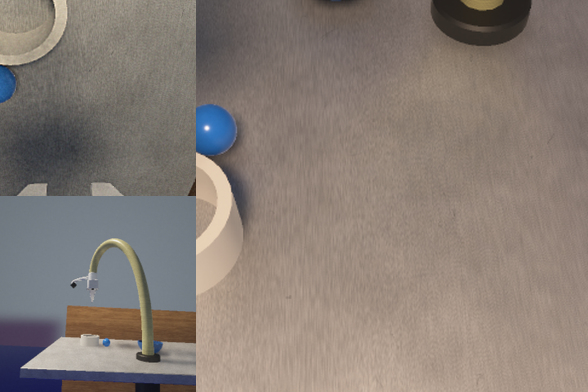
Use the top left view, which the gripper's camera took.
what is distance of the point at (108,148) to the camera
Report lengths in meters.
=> Its depth is about 0.419 meters.
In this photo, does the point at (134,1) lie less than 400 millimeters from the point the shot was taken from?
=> yes
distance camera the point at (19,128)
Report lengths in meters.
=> 0.386 meters, roughly.
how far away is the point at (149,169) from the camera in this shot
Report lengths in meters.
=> Depth: 0.452 meters.
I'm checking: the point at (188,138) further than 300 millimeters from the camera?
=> yes
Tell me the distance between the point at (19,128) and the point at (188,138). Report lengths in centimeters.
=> It comes to 21.9 centimeters.
